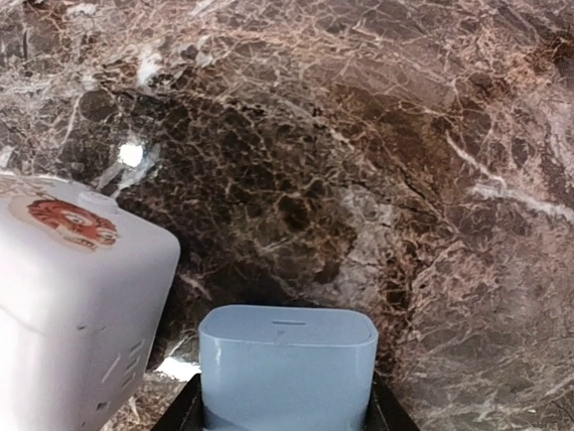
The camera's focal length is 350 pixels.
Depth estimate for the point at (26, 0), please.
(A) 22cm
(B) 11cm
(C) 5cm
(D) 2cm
(B)
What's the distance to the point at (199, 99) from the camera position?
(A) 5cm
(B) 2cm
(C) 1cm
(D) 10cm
(D)
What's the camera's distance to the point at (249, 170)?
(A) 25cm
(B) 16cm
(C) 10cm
(C)
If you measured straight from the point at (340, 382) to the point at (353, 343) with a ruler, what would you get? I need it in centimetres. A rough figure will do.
1cm
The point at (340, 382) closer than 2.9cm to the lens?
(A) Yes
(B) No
(B)
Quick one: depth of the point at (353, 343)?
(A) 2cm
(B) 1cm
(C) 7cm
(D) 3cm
(C)
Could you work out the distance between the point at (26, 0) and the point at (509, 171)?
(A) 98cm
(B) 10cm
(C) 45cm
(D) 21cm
(D)
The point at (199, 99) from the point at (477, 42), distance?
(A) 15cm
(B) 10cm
(B)
